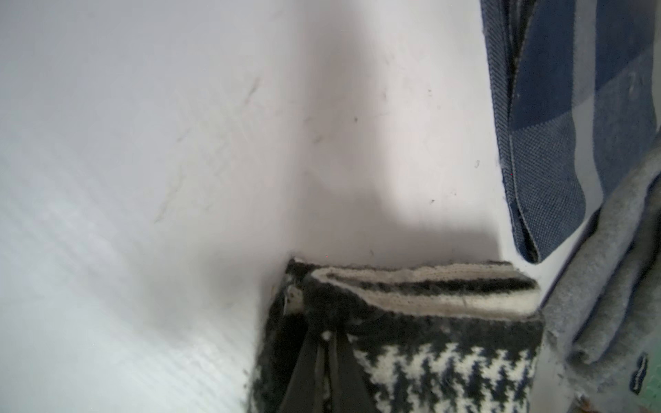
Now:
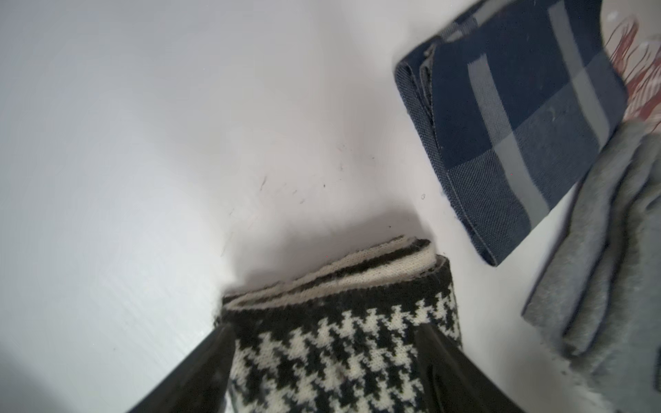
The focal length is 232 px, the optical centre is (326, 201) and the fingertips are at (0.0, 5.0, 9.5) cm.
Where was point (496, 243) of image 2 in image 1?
[545, 236]
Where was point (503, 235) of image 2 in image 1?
[555, 227]
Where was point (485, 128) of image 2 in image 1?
[572, 80]
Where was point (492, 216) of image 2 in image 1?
[546, 203]
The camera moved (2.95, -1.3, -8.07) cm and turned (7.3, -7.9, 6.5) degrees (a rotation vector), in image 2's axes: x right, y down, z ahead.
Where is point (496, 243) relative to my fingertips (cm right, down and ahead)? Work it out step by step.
Same point in image 1: (545, 236)
Lens distortion: small
Without the rotation = (545, 236) rotated by (-7.3, 7.9, -6.5) degrees = (627, 243)
Parallax in x = 627 - 496 = 131 px
Pixels from centre = 627 - 326 = 301 px
Depth = (focal length · move right - pixels from centre · move ahead) / parallax = (232 · 2.95 - 301 · (-8.07)) / 131 = (684.4 - (-2429.07)) / 131 = 3113.47 / 131 = 23.8 cm
Right of the camera ≈ 17.5 cm
Down from the camera ≈ 4.0 cm
From the fingertips = (right, down, depth) - fingertips = (17.5, 4.0, 23.8) - (0.0, 5.0, 9.5) = (17.5, -1.0, 14.3) cm
Between the fingers? no
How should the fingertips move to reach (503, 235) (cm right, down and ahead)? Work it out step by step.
Same point in image 1: (555, 227)
Lens distortion: small
Without the rotation = (555, 227) rotated by (-7.3, 7.9, -6.5) degrees = (637, 231)
Parallax in x = 637 - 503 = 134 px
Pixels from centre = 637 - 326 = 311 px
Depth = (focal length · move right - pixels from centre · move ahead) / parallax = (232 · 2.95 - 311 · (-8.07)) / 134 = (684.4 - (-2509.77)) / 134 = 3194.17 / 134 = 23.8 cm
Right of the camera ≈ 18.2 cm
Down from the camera ≈ 3.2 cm
From the fingertips = (right, down, depth) - fingertips = (18.2, 3.2, 23.8) - (0.0, 5.0, 9.5) = (18.2, -1.8, 14.3) cm
Between the fingers? no
